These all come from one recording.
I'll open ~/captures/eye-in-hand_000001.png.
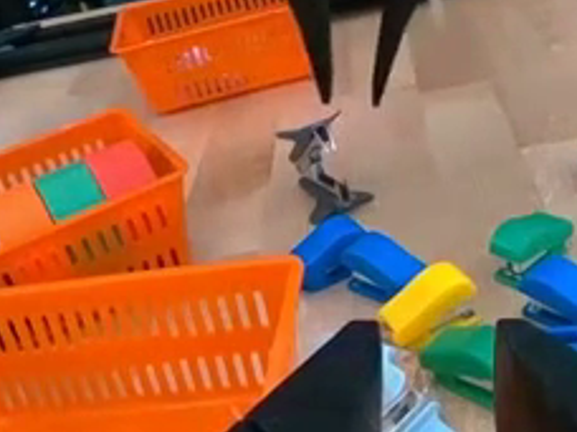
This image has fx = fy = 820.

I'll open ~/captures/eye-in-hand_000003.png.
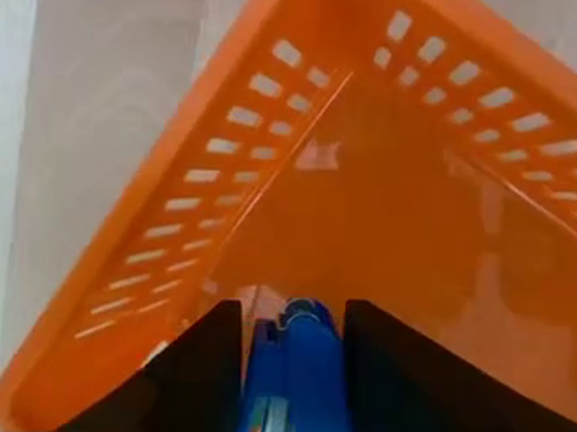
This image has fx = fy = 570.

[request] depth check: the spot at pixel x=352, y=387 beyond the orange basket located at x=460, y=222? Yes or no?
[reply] No
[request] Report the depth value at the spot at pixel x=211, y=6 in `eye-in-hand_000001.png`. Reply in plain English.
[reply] About 25.8 inches.
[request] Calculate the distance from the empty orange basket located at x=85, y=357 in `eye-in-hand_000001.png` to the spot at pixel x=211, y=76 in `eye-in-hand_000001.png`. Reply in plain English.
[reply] Just about 12.4 inches.
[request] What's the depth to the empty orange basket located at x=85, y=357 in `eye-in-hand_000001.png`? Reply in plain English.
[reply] Depth: 12.8 inches.
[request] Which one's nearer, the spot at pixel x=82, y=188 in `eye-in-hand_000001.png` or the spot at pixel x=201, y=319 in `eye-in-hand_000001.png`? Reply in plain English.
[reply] Should be the spot at pixel x=201, y=319 in `eye-in-hand_000001.png`.
